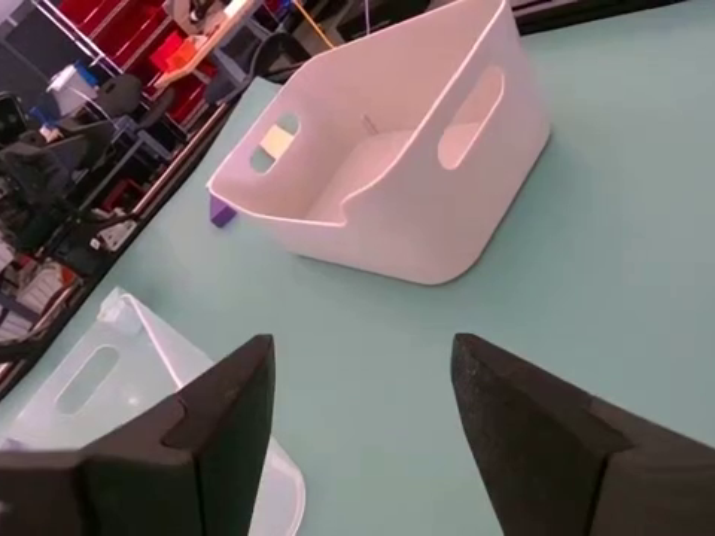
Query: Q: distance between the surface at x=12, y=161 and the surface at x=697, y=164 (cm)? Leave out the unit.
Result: 50.8
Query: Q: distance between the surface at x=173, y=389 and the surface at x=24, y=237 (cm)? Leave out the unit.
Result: 36.0
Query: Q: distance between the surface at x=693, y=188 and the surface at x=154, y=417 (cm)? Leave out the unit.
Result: 22.2
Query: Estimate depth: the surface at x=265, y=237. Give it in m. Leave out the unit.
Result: 0.420
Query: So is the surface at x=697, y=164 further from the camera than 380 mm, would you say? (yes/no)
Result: No.
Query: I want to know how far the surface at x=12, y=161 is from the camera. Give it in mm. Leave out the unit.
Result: 418
